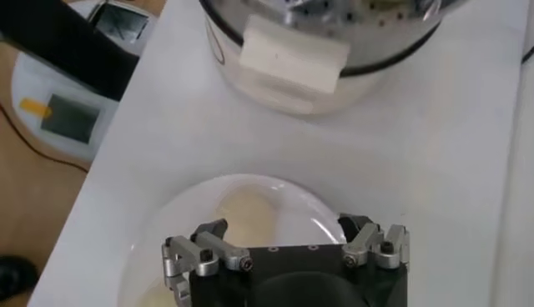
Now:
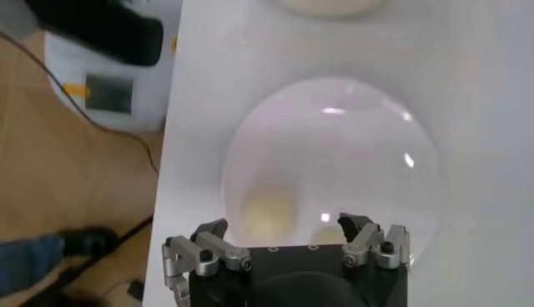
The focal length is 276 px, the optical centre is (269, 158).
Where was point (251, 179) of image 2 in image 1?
[161, 268]
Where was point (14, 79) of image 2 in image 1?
out of view
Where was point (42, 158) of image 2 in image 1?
out of view
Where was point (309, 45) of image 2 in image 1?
[258, 132]
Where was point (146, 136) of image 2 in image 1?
hidden
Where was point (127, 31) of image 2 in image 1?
[105, 64]
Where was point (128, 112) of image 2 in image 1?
[86, 142]
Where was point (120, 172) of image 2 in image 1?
[64, 199]
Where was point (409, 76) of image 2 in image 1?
[355, 184]
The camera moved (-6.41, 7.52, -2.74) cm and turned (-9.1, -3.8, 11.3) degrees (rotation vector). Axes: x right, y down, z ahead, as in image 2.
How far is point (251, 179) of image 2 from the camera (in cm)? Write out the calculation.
Match in image 1: (161, 268)
Lens distortion: small
Corrected for the turn = (161, 268) rotated by (9.1, 3.8, -11.3) degrees = (204, 234)
Shift in y = 234 − 179 = 55 px
Pixels from centre = 234 − 158 = 76 px
Depth = (focal length × move down − pixels from centre × move ahead) / shift = (276 × 7.52 − 76 × (-2.74)) / 55 = (2075.52 − (-208.24)) / 55 = 2283.76 / 55 = 41.5 cm
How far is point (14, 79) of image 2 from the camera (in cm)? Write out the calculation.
Match in image 1: out of view, so can't triangulate
Depth by eye ≈ 115.3 cm
